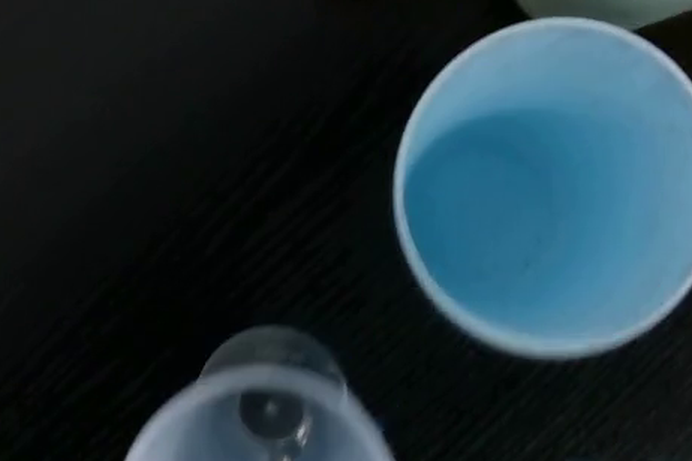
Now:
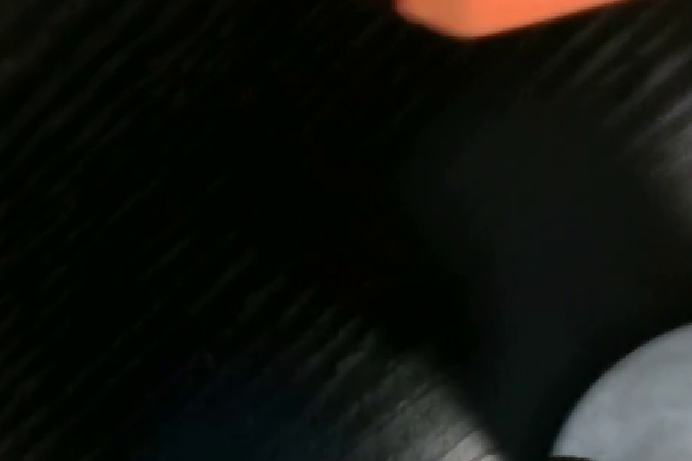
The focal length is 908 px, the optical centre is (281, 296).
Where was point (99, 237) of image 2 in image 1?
[185, 111]
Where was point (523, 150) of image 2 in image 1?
[382, 65]
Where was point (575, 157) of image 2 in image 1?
[407, 68]
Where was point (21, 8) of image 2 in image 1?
[155, 11]
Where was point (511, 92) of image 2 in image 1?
[373, 38]
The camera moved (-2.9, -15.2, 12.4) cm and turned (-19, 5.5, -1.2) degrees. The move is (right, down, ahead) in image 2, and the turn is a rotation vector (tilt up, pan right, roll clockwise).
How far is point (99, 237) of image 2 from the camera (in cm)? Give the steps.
Match in image 1: (185, 111)
Lens distortion: small
With the camera's turn undone = (185, 111) rotated by (19, -5.5, 1.2) degrees = (83, -249)
Shift in y = -249 - 237 = -486 px
Pixels from centre = -249 - 296 = -545 px
Depth = (focal length × move down - pixels from centre × move ahead) / shift = (908 × (-15.2) - (-545) × 12.4) / (-486) = (-13801.6 - (-6758)) / (-486) = -7043.6 / (-486) = 14.5 cm
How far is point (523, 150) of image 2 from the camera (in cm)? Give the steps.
Match in image 1: (382, 65)
Lens distortion: small
With the camera's turn undone = (382, 65) rotated by (19, -5.5, 1.2) degrees = (312, -295)
Shift in y = -295 - 150 = -445 px
Pixels from centre = -295 - 296 = -591 px
Depth = (focal length × move down - pixels from centre × move ahead) / shift = (908 × (-15.2) - (-591) × 12.4) / (-445) = (-13801.6 - (-7328.4)) / (-445) = -6473.2 / (-445) = 14.5 cm
